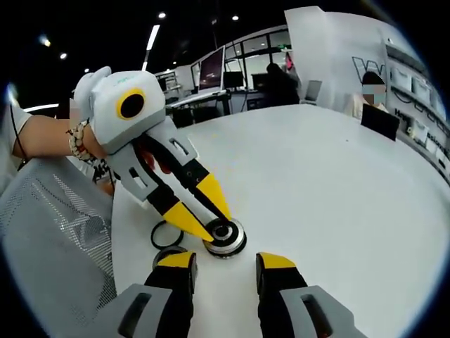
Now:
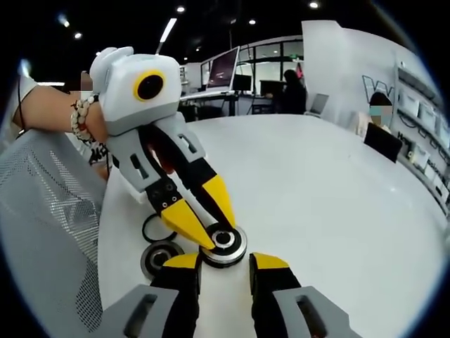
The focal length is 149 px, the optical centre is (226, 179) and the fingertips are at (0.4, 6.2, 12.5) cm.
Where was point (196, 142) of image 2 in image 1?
[187, 144]
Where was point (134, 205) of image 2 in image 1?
[142, 214]
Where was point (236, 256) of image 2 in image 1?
[235, 245]
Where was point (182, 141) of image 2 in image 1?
[174, 146]
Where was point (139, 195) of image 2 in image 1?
[143, 204]
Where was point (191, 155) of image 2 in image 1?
[184, 158]
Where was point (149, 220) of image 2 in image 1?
[157, 227]
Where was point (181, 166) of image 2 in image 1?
[177, 170]
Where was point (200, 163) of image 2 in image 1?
[193, 164]
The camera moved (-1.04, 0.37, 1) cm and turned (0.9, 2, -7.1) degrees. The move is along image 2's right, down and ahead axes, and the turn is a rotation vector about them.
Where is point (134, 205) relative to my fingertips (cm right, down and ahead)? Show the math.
In image 1: (142, 214)
Lens distortion: too large to triangulate
Estimated depth ≈ 17.6 cm
Right of the camera ≈ -12.7 cm
Down from the camera ≈ 3.6 cm
From the fingertips = (right, down, depth) - fingertips = (-12.7, 3.6, 17.6) - (0.4, 6.2, 12.5) = (-13.1, -2.6, 5.1) cm
Is that point where the fingertips would close? no
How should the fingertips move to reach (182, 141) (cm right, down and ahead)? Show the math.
In image 1: (174, 146)
Lens distortion: small
With the camera's turn undone = (174, 146) rotated by (-0.9, -2, 7.1) degrees = (173, 142)
Disparity in x = 173 - 182 = -9 px, too small to triangulate
Estimated depth ≈ 13.4 cm
Right of the camera ≈ -4.2 cm
Down from the camera ≈ -3.5 cm
From the fingertips = (right, down, depth) - fingertips = (-4.2, -3.5, 13.4) - (0.4, 6.2, 12.5) = (-4.6, -9.7, 0.9) cm
Is that point where the fingertips would close? no
